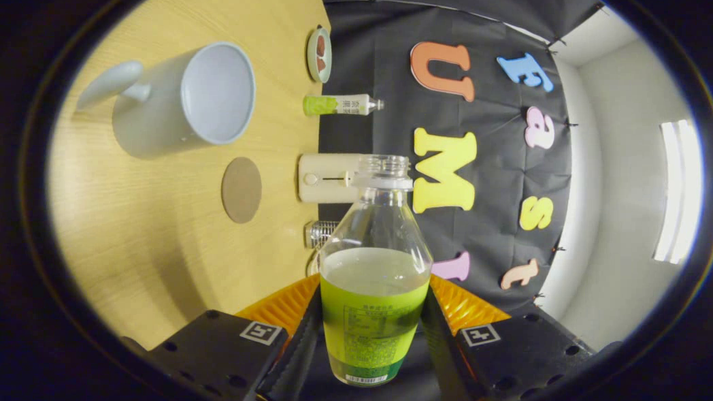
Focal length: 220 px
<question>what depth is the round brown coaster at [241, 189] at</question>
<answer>0.326 m or so.</answer>
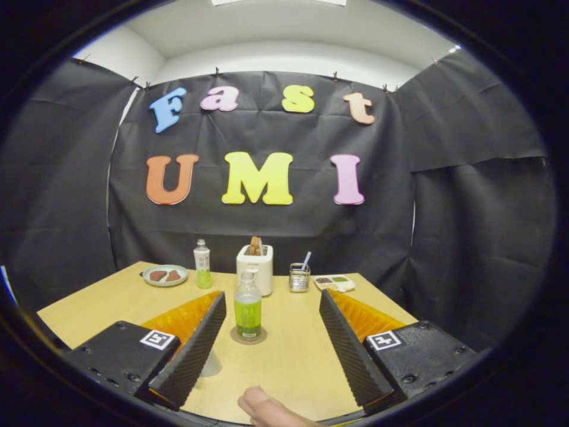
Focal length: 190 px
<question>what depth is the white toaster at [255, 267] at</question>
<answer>0.631 m or so.</answer>
